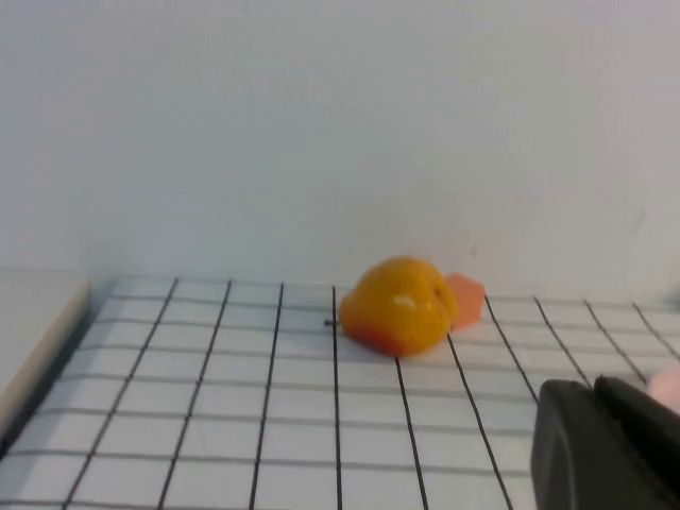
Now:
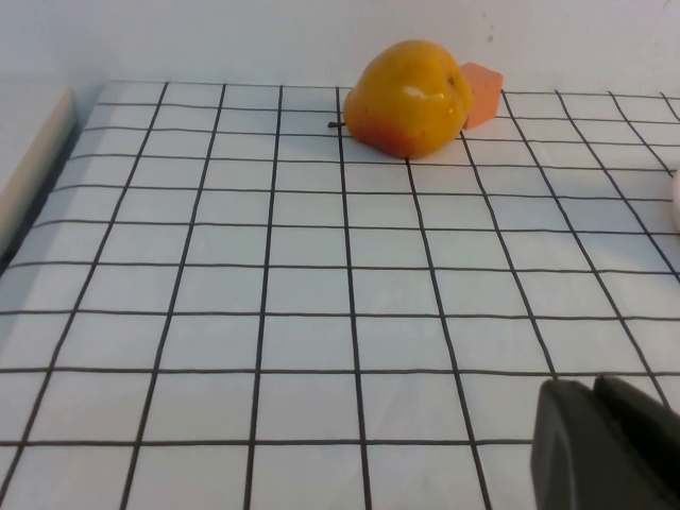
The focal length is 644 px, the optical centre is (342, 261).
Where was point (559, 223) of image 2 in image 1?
hidden
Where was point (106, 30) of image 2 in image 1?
[128, 232]
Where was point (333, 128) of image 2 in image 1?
[328, 325]
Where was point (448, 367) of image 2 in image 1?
out of view
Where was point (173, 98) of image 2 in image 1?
[182, 292]
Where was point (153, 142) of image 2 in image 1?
[159, 334]
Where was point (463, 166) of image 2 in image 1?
[449, 367]
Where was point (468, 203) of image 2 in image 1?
[453, 402]
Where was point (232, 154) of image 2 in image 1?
[232, 347]
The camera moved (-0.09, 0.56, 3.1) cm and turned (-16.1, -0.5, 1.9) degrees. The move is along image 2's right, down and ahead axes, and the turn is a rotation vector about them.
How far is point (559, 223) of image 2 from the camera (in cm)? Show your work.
In image 1: hidden, so can't triangulate
Depth by eye ≈ 43.1 cm
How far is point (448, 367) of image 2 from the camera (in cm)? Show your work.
In image 1: out of view, so can't triangulate
Depth by eye ≈ 32.8 cm
